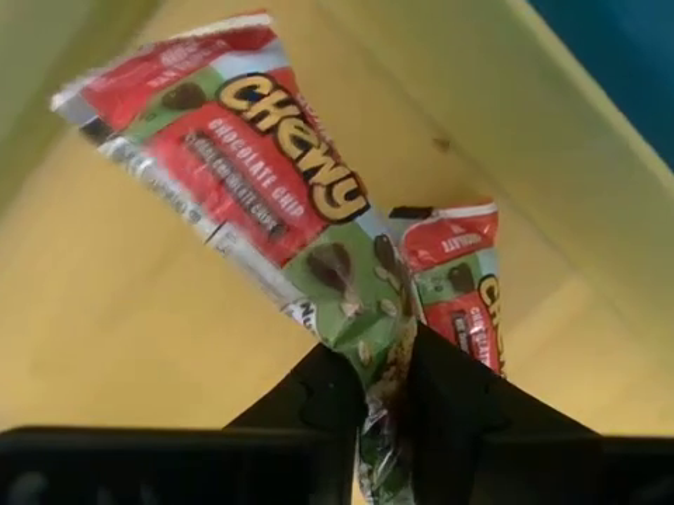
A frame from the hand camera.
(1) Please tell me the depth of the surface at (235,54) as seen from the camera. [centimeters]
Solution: Looking through the camera, the surface at (235,54) is about 8.2 centimeters away.
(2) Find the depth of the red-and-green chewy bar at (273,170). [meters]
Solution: The red-and-green chewy bar at (273,170) appears at a camera distance of 0.080 meters.
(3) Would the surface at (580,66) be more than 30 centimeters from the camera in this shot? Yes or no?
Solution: no
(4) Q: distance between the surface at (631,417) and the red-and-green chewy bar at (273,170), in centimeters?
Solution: The estimated distance from the red-and-green chewy bar at (273,170) to the surface at (631,417) is 15.4 centimeters.
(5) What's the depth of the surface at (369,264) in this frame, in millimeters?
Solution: The depth of the surface at (369,264) is 83 millimeters.
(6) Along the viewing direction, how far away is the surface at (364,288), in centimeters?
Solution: From the lens, the surface at (364,288) is about 8.2 centimeters away.
